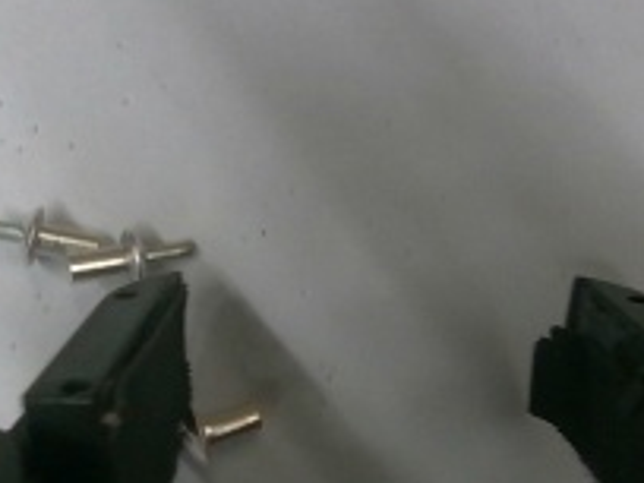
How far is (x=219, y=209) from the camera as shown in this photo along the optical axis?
0.369 ft

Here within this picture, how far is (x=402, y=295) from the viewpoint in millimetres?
113

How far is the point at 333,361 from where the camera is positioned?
0.111 metres

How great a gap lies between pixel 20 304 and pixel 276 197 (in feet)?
0.145

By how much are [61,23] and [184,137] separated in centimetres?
2.8

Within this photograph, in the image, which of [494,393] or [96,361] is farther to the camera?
[494,393]

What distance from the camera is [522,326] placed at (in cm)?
11.5

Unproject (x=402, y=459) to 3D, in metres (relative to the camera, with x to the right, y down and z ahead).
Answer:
(0.013, 0.036, 0.110)

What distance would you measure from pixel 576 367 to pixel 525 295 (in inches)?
1.07

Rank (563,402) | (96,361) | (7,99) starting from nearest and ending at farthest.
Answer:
(96,361) < (563,402) < (7,99)

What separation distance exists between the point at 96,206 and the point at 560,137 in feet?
0.258

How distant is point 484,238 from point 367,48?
37 mm

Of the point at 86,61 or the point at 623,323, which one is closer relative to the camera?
the point at 623,323

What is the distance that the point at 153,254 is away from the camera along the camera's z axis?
0.359ft

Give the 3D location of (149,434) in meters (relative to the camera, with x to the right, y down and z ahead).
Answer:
(-0.019, 0.021, 0.072)

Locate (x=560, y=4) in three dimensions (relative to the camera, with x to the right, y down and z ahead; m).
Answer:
(0.041, -0.041, 0.122)

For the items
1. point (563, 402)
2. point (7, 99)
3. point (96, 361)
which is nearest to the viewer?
point (96, 361)

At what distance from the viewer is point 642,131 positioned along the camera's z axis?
12.1 centimetres

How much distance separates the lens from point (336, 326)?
112mm

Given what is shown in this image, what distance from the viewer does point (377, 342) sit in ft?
0.367

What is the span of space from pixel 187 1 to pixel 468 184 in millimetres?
56

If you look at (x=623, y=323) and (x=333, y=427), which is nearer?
(x=623, y=323)

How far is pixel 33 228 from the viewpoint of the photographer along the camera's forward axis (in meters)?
0.106
